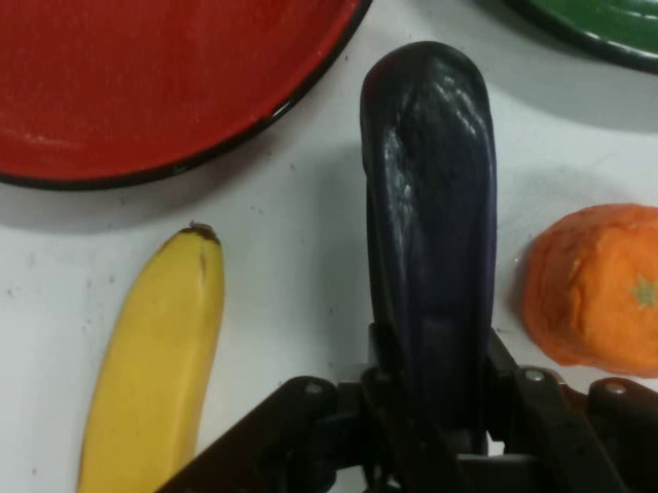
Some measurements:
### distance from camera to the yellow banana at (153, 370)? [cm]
22.6

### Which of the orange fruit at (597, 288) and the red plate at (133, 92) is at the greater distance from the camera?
red plate

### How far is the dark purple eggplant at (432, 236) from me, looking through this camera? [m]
0.155

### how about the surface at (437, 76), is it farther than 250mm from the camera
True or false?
False.

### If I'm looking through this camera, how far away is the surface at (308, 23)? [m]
0.247

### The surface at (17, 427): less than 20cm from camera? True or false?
False.

